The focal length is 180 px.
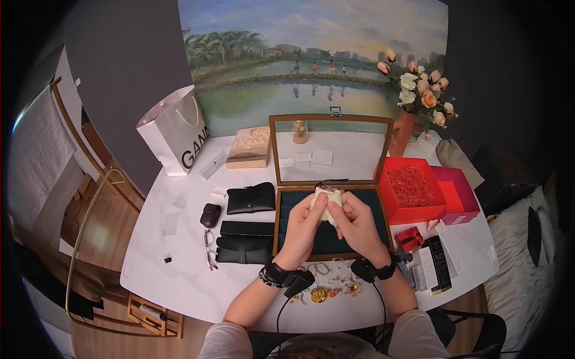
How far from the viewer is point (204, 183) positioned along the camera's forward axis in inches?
27.76

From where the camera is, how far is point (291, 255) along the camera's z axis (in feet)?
1.014

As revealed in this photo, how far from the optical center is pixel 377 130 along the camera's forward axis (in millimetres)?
849

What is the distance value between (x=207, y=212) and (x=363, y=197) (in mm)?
538

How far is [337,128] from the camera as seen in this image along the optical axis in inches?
33.97

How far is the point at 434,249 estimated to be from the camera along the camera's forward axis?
1.358 feet

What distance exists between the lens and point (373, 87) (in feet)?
2.205

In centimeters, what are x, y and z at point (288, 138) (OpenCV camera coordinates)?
(-0.6, -23.4, 85.5)

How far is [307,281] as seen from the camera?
30.3 centimetres

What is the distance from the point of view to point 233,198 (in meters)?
0.633

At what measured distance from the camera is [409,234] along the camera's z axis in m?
0.478

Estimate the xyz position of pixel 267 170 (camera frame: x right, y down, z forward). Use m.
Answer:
(-0.085, -0.070, 0.720)

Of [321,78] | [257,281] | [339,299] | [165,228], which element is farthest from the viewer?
[321,78]

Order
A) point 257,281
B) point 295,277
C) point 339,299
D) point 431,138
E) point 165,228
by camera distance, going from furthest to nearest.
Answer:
point 431,138 > point 165,228 > point 339,299 > point 257,281 > point 295,277

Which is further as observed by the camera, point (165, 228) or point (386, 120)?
point (165, 228)

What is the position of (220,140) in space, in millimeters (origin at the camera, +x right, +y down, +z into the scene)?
(-345, -241, 856)

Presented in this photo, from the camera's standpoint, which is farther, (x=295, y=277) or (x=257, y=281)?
(x=257, y=281)

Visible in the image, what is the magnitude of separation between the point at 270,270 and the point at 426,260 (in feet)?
1.509

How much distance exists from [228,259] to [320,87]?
2.440ft

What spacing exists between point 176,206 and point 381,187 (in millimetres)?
779

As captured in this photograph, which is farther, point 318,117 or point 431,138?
point 431,138

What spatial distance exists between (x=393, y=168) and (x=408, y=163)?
0.247 ft

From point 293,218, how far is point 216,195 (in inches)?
16.97
